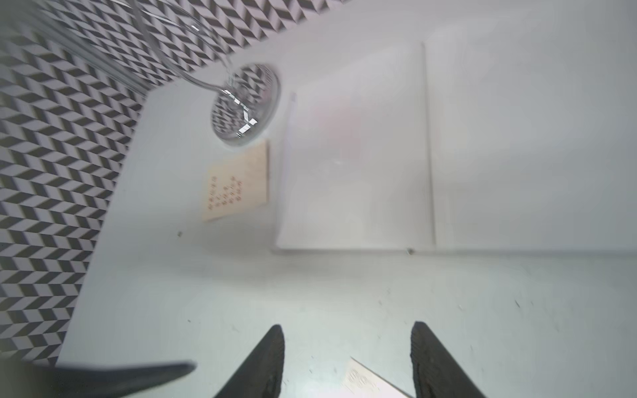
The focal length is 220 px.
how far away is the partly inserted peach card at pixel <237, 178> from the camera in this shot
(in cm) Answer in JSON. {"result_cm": 37.1}
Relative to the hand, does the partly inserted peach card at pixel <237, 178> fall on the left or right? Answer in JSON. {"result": "left"}
